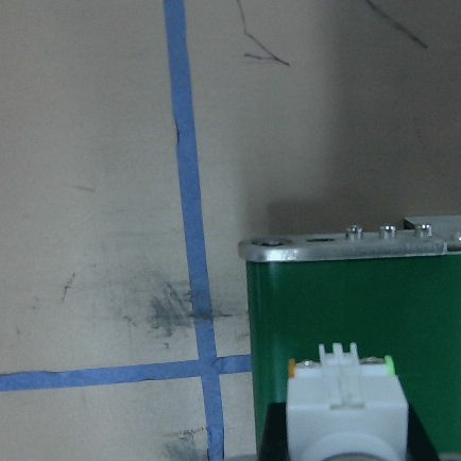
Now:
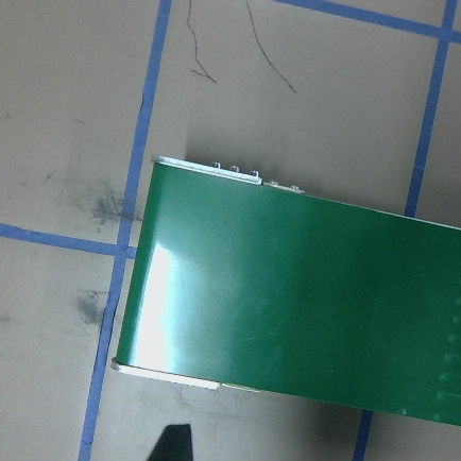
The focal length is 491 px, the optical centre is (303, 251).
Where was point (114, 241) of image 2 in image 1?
[194, 356]
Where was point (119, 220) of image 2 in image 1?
[193, 323]
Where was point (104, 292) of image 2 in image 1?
[200, 429]
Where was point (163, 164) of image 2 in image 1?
[265, 261]
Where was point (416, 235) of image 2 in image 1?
out of view
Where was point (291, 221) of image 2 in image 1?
out of view
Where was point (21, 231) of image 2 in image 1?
[53, 374]
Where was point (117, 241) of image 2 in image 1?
[199, 354]
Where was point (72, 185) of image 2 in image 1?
[107, 290]
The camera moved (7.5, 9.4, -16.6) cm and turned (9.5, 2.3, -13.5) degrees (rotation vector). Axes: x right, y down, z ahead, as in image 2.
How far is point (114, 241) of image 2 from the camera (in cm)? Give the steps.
Match in image 1: (194, 356)
Lens distortion: small
With the camera's turn undone = (194, 356) rotated by (-9.5, -2.3, 13.5) degrees = (135, 413)
Shift in y = 413 − 241 = 172 px
Pixels from centre = 413 − 251 = 162 px
Depth = (focal length × move down − pixels from centre × move ahead) ÷ shift = (491 × 9.4 − 162 × (-16.6)) ÷ 172 = (4615.4 − (-2689.2)) ÷ 172 = 7304.6 ÷ 172 = 42.5 cm
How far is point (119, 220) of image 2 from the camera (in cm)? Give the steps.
Match in image 1: (193, 323)
Lens distortion: small
With the camera's turn undone = (193, 323) rotated by (-9.5, -2.3, 13.5) degrees = (144, 378)
Shift in y = 378 − 220 = 158 px
Pixels from centre = 378 − 251 = 127 px
Depth = (focal length × move down − pixels from centre × move ahead) ÷ shift = (491 × 9.4 − 127 × (-16.6)) ÷ 158 = (4615.4 − (-2108.2)) ÷ 158 = 6723.6 ÷ 158 = 42.6 cm
